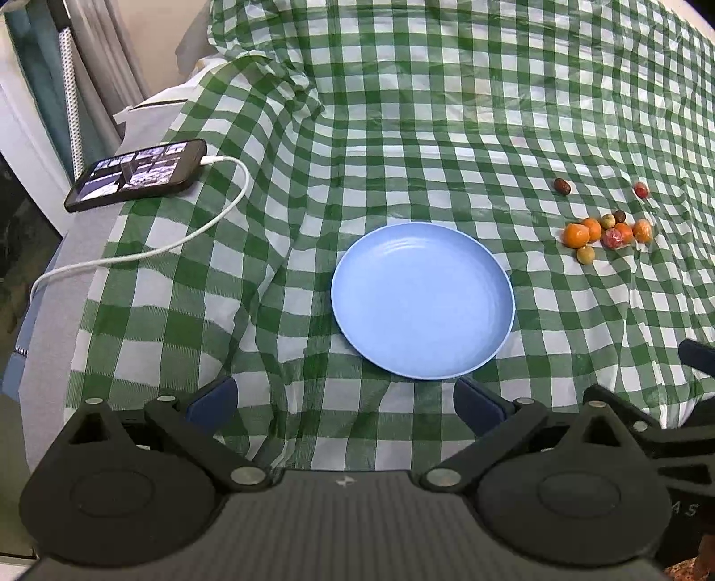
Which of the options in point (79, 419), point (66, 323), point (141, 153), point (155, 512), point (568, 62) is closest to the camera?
point (155, 512)

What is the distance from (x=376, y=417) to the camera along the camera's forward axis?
297 mm

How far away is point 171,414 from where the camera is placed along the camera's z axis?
0.264 feet

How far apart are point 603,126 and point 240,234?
0.74m

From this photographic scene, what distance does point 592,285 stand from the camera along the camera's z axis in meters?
0.36

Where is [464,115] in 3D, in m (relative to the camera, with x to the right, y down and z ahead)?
(0.222, -0.348, 0.534)

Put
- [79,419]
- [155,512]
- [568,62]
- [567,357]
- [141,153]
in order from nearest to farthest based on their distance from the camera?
1. [155,512]
2. [79,419]
3. [141,153]
4. [567,357]
5. [568,62]

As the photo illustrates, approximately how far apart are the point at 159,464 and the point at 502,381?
0.33 m

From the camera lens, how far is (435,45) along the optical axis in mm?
466

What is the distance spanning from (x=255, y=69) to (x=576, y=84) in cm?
62.6

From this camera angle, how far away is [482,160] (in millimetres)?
500

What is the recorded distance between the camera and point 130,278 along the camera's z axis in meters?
0.22

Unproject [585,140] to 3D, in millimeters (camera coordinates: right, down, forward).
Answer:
(495, -329, 500)

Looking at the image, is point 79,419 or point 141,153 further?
point 141,153

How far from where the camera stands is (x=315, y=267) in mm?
401

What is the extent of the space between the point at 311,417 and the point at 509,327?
0.22m

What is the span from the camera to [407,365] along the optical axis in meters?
0.32

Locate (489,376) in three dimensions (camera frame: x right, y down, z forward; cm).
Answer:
(14.7, 8.1, 31.5)

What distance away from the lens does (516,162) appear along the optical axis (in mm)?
495

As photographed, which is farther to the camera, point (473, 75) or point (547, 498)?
point (473, 75)

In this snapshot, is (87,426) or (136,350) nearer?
(87,426)

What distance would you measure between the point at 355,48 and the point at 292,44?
0.12 meters

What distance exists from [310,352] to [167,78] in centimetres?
92.3
